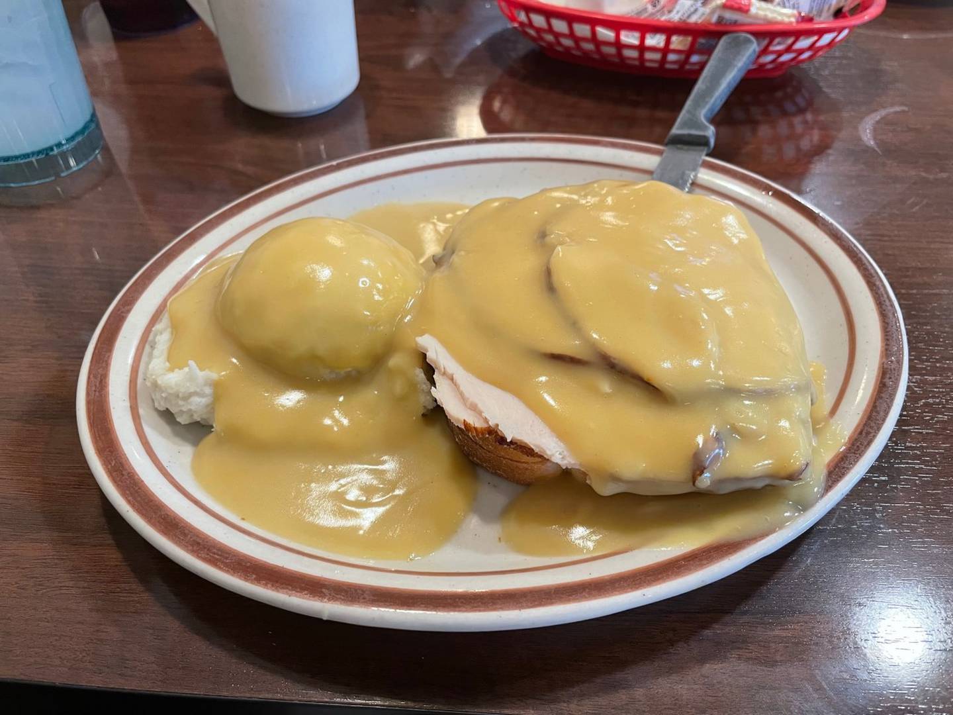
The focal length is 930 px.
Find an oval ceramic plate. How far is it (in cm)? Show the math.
Location: (476, 552)
Opposite edges: (88, 455), (900, 329)
Size in the image = √((900 − 88)² + (455 − 329)²) = 822 px
True size ≈ 27.9 cm
Depth = focal length × true size / size in the image = 930 × 27.9 / 822 = 31.6 cm
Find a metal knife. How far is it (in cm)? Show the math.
Location: (703, 108)
Opposite edges: (667, 183), (743, 32)
Size in the image = √((743 − 667)² + (183 − 32)²) = 169 px
True size ≈ 7.8 cm
Depth = focal length × true size / size in the image = 930 × 7.8 / 169 = 42.9 cm
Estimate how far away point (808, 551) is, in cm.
29.7
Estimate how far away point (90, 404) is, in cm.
32.0
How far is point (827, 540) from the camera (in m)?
0.299
